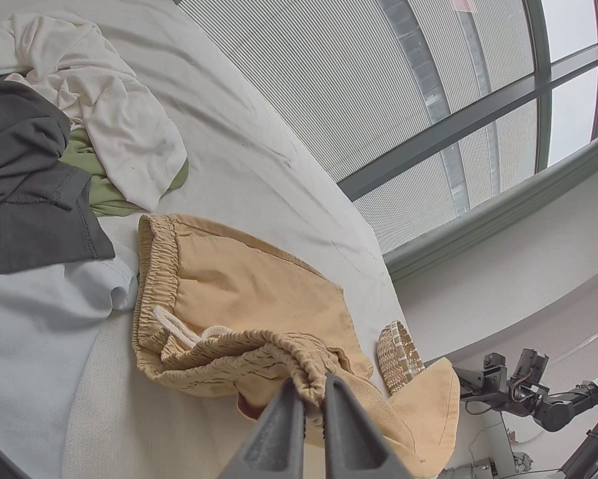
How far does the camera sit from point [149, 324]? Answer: It's about 16.1 centimeters away.
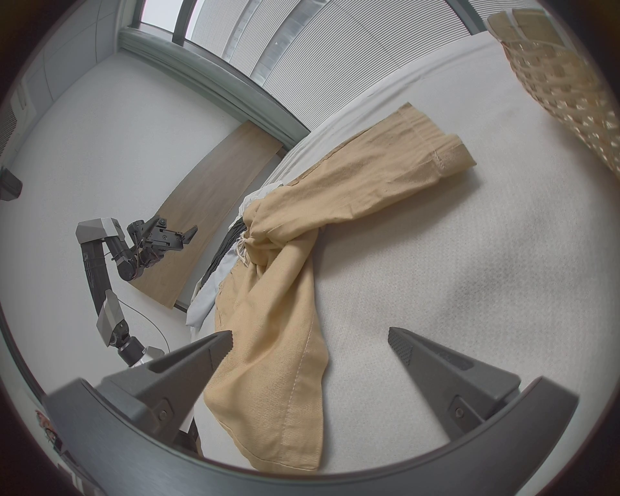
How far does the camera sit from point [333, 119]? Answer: It's about 71.4 centimeters away.
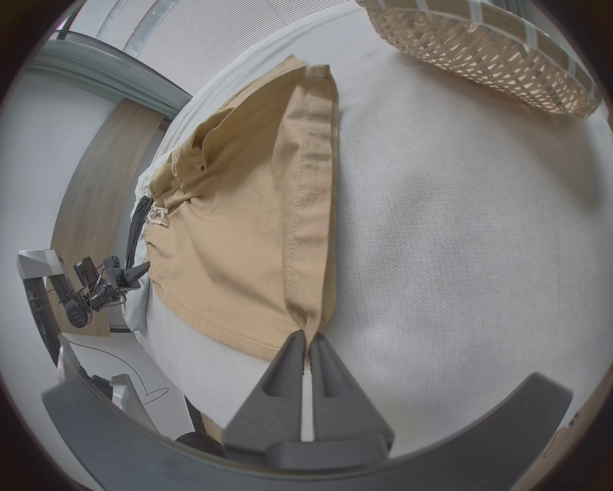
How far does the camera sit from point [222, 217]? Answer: It's about 17.7 centimeters away.
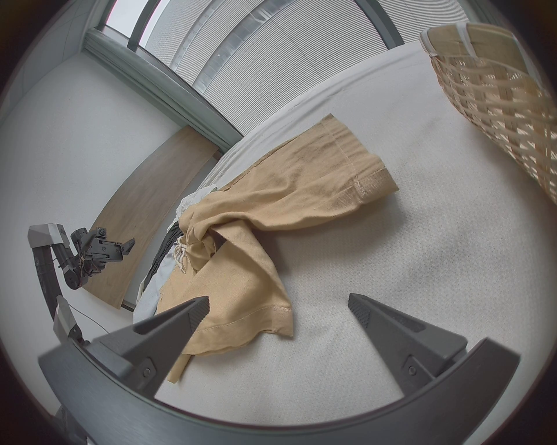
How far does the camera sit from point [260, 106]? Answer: It's about 100.3 centimeters away.
